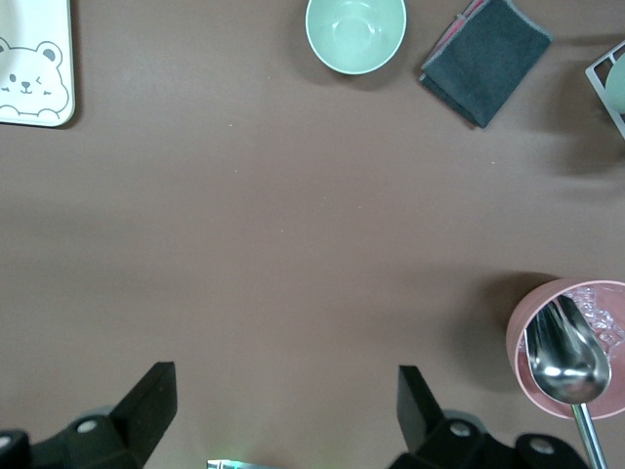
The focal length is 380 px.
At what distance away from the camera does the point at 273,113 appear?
52.0 cm

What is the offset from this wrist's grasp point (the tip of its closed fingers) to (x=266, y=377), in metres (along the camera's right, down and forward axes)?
(-0.067, 0.166, 0.436)

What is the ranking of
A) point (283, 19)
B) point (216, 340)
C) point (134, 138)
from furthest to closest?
point (216, 340)
point (134, 138)
point (283, 19)

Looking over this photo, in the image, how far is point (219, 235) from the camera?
557 millimetres

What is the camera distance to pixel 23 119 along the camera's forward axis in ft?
1.730

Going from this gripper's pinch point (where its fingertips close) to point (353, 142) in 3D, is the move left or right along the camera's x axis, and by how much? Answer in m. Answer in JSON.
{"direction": "right", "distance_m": 0.064}

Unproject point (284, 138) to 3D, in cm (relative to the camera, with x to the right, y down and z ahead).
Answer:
(-4.2, -13.6, 52.6)

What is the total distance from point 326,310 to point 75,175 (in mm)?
418

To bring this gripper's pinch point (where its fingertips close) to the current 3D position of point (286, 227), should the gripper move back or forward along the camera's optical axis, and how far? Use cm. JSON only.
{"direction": "forward", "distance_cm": 38.8}

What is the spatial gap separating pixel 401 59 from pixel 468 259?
29.7cm

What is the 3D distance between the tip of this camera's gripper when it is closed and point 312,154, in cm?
40.5

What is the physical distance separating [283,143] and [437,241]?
263 mm

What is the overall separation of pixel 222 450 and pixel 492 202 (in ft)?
1.919

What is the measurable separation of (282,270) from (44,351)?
411 millimetres

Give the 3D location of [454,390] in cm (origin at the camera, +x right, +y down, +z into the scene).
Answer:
(22.1, 24.5, 59.5)

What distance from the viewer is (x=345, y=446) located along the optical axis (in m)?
0.620

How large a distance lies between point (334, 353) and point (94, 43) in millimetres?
559

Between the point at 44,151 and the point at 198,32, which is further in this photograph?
the point at 44,151

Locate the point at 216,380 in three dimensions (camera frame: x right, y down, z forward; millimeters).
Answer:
(-158, 232, 603)

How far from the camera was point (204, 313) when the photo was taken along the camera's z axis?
0.582 meters

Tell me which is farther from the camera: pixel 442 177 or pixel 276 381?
pixel 276 381

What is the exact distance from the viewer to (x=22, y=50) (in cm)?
50.9

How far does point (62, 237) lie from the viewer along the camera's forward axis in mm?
563

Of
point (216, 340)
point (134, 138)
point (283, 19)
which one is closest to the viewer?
point (283, 19)

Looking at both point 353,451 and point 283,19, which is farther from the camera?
point 353,451

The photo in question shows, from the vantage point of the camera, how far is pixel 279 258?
1.842 ft

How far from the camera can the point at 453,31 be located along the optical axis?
0.484m
